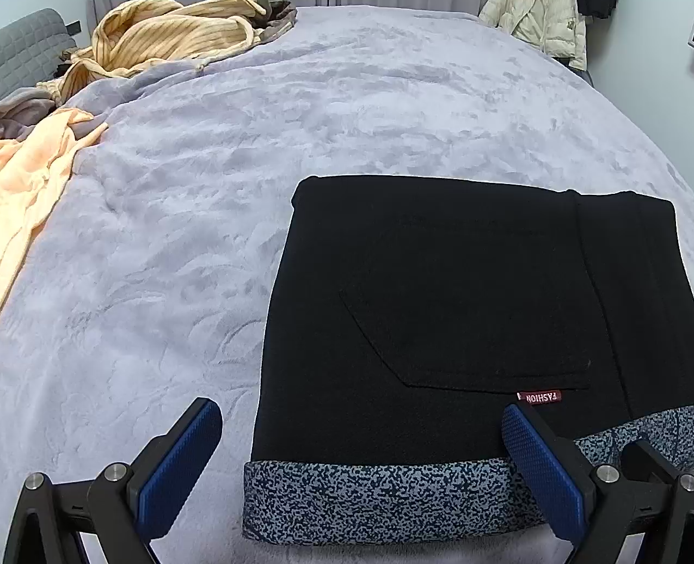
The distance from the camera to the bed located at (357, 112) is 0.352 metres.
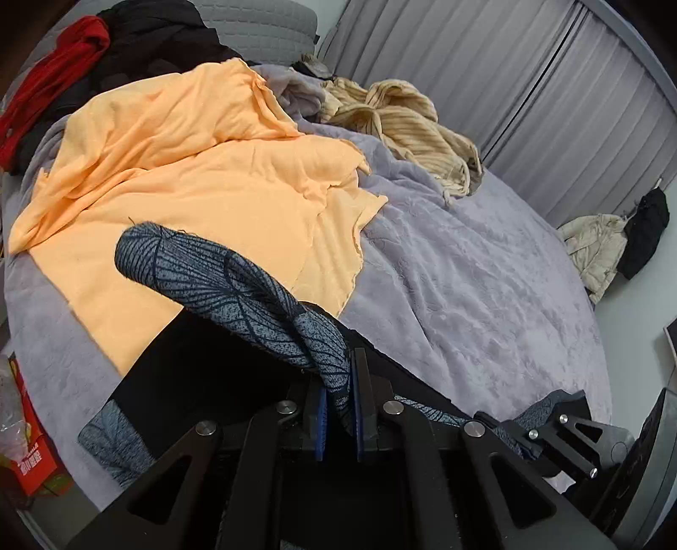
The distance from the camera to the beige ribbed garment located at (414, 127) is 0.663 metres.
